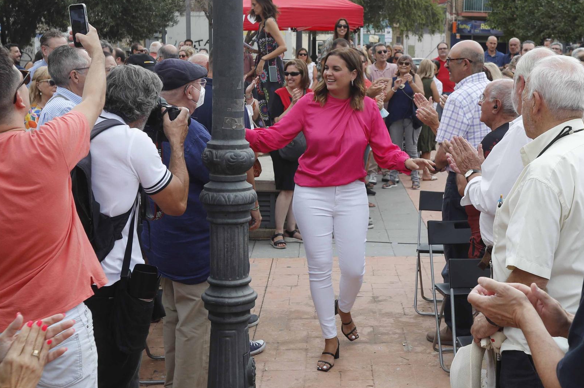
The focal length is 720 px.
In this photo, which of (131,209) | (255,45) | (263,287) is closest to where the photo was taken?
(131,209)

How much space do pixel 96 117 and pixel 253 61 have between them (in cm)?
701

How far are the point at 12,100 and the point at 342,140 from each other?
2.72m

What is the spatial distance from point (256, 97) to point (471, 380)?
26.4 feet

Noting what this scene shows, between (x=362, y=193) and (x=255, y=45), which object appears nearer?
(x=362, y=193)

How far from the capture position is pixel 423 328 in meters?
5.81

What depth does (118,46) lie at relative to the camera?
33.8 meters

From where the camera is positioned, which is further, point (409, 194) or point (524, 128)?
point (409, 194)

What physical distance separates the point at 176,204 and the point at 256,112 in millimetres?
6222

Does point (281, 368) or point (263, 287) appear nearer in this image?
point (281, 368)

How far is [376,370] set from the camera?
503cm

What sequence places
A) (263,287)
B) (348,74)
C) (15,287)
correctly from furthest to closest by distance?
(263,287)
(348,74)
(15,287)

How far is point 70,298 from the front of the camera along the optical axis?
2.77m

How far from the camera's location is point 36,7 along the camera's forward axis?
28.1m

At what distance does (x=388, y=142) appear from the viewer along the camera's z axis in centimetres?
527

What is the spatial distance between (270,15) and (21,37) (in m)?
22.4

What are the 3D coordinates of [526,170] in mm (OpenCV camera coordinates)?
(902, -89, 2731)

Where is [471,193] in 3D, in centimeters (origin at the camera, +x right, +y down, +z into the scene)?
(99, 0, 393)

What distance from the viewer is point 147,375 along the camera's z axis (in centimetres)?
504

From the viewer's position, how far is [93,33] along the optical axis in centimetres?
326

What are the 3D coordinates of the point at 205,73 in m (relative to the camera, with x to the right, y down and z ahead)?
(-0.54, -0.75, 4.56)

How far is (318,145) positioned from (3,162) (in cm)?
270

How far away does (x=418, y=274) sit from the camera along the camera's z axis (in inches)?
257
